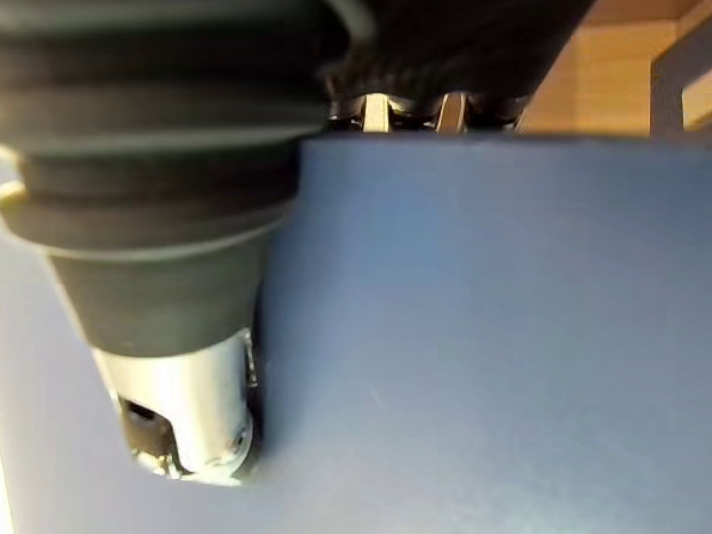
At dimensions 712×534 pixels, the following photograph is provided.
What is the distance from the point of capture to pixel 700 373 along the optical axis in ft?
0.20

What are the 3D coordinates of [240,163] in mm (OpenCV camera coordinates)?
(-20, -18, 63)

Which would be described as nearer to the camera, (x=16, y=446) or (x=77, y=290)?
(x=77, y=290)

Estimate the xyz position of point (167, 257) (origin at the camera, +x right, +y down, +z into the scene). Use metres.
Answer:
(-0.033, -0.002, 0.062)

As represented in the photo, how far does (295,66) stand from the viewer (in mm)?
64

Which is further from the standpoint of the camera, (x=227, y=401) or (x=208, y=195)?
(x=227, y=401)

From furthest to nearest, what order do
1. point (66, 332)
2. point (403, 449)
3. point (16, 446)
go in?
point (16, 446)
point (66, 332)
point (403, 449)

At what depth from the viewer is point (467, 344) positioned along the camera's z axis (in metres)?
0.07

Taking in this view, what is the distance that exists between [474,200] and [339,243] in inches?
1.12

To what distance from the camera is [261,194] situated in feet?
0.22

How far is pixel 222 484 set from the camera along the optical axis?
95mm

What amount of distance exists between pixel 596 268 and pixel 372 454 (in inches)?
2.44

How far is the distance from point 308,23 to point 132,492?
0.15 m

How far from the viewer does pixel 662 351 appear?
6.4 centimetres

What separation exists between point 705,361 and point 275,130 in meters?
0.09

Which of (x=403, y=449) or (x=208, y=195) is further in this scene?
(x=403, y=449)

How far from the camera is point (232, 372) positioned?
0.261 feet

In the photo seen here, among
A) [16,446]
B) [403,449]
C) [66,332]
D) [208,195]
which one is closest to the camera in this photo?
[208,195]

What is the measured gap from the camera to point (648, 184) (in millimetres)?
64

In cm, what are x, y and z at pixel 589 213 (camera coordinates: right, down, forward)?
(4.3, -1.0, 6.8)

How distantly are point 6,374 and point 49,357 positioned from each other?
4.3 cm

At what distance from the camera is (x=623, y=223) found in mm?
66

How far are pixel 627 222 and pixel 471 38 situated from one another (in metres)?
0.05
